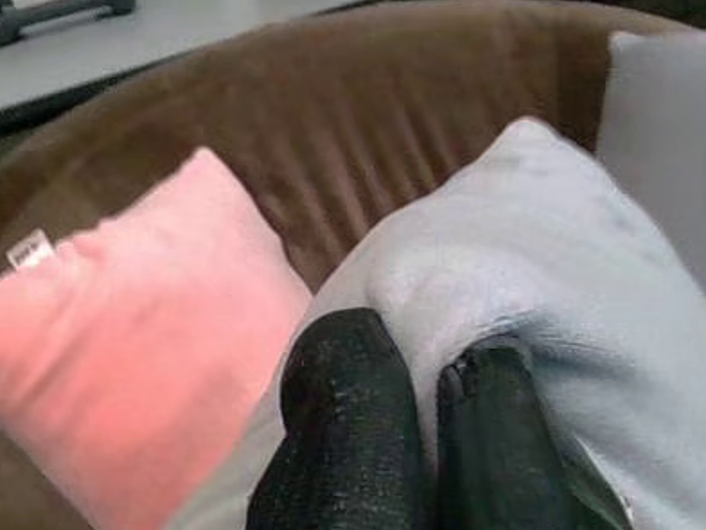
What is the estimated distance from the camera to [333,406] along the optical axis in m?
0.069

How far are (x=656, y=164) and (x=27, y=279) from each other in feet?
1.505

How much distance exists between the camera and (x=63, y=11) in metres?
1.002

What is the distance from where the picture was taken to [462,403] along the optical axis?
0.228ft

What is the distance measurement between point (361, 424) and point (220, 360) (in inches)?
16.57

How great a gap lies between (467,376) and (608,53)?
711mm

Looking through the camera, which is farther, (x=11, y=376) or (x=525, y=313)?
(x=11, y=376)

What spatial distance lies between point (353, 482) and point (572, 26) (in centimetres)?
74.8

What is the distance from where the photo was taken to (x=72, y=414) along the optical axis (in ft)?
1.423

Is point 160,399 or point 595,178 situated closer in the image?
point 595,178

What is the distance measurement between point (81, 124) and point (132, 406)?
32.0 centimetres

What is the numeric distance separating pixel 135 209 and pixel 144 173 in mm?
93

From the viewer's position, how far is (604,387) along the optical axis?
9.4 centimetres

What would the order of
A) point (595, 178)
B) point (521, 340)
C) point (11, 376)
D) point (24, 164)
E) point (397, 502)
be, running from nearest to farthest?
point (397, 502) → point (521, 340) → point (595, 178) → point (11, 376) → point (24, 164)

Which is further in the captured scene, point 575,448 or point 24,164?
point 24,164

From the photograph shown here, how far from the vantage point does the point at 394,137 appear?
70.8 centimetres

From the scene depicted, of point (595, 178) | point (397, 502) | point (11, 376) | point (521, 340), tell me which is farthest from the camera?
point (11, 376)

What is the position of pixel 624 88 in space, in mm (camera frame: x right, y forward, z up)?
(228, 623, 147)

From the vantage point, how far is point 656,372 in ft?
0.330

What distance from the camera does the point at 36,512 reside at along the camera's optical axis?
17.77 inches

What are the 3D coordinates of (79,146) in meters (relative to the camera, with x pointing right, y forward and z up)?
(-0.235, 0.639, 0.102)

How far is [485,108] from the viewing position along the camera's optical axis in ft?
2.355

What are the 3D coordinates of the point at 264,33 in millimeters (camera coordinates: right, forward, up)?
(-87, 741, 230)
